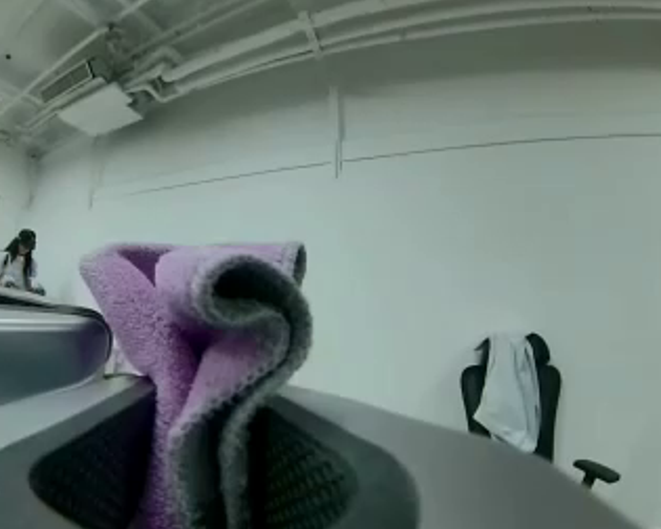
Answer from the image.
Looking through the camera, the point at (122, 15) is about one hundred thirty-seven centimetres away.
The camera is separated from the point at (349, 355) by one hundred eighty-two centimetres.
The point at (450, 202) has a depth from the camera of one hundred eighty-one centimetres.
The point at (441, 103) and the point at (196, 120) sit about one hundred ninety-five centimetres from each other.
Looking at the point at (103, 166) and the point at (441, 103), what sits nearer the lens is the point at (441, 103).
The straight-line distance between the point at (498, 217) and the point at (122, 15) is two hundred fifty-nine centimetres.
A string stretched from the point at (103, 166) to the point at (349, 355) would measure three hundred five centimetres.
